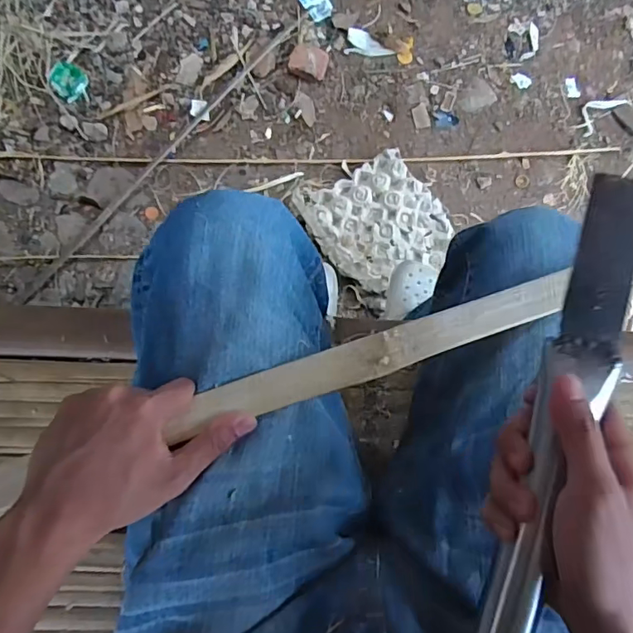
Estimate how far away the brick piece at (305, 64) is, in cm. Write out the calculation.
Endpoints: (289, 55), (327, 68)
Physical size ≈ 9.3 cm
Size in the image = √((327 − 289)² + (68 − 55)²) = 40 px
Focal length ≈ 520 px
Depth = focal length × physical size ÷ size in the image = 520 × 9.3 ÷ 40 = 120.9 cm
